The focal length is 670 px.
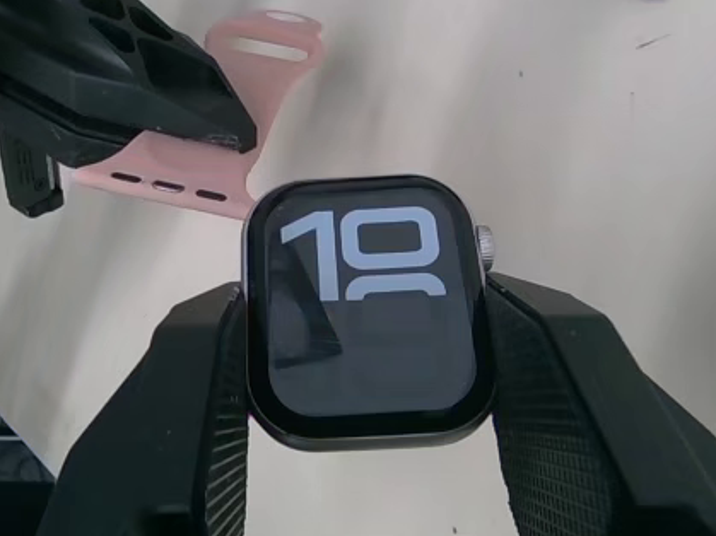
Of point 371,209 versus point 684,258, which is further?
point 684,258

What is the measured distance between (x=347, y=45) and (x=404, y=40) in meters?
0.022

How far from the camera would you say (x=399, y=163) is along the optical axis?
0.197 meters

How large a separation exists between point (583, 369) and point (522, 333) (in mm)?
14

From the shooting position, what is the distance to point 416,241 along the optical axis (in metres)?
0.098

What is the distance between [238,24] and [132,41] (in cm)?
5.7

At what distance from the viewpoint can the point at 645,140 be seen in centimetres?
16.1

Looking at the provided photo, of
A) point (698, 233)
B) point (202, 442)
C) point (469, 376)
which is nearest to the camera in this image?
point (202, 442)

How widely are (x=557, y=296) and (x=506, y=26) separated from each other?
0.116 meters

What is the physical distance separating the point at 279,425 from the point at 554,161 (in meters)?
0.113

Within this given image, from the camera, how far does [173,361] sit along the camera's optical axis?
75 mm

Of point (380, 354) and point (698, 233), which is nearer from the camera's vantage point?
point (380, 354)

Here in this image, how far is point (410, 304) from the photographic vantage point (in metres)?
0.094

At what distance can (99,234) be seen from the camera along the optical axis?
28.2 cm

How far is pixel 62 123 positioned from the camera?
5.15 inches

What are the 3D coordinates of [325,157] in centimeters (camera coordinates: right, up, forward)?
(-1.1, 3.5, 21.3)

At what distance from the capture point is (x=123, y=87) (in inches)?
4.86

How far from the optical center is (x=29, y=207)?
19.5 cm

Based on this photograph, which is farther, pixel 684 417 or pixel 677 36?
pixel 677 36

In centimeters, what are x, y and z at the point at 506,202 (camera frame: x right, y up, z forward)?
(3.8, 1.7, 17.8)

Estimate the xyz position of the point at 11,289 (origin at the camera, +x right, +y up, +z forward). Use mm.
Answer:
(-171, -11, 321)

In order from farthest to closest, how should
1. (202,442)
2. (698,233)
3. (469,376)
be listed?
(698,233)
(469,376)
(202,442)
